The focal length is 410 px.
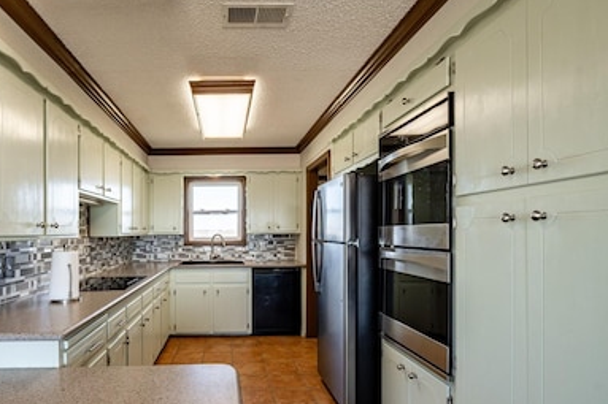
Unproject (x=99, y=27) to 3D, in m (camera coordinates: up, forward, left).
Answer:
(0.97, 2.22, 1.15)

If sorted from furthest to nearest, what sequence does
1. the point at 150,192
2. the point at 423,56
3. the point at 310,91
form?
the point at 150,192 → the point at 310,91 → the point at 423,56

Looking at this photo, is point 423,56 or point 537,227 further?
point 423,56

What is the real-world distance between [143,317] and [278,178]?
281 cm

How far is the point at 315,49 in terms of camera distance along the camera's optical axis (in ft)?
9.00

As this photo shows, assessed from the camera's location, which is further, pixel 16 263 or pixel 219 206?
pixel 219 206

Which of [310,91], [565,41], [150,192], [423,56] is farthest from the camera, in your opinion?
[150,192]

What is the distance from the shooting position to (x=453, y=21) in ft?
6.95

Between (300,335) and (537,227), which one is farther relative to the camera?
(300,335)

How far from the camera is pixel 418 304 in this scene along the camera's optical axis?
2.24 metres

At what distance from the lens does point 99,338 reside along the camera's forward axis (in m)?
1.96

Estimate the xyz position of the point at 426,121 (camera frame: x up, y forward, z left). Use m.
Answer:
(0.37, 2.18, -0.56)

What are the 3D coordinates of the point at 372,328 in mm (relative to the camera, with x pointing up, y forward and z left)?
(-882, 2862, -439)

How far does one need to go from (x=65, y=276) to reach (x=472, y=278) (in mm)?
2107

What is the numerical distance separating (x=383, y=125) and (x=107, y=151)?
218cm

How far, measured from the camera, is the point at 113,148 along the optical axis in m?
3.46

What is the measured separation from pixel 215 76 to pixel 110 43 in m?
0.79

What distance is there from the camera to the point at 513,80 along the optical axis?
1622 millimetres

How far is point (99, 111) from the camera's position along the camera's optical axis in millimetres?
3298

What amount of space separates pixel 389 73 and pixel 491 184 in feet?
4.43

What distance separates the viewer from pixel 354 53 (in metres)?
2.84

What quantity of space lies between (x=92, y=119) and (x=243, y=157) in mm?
2547

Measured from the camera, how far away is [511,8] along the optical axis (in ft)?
5.41
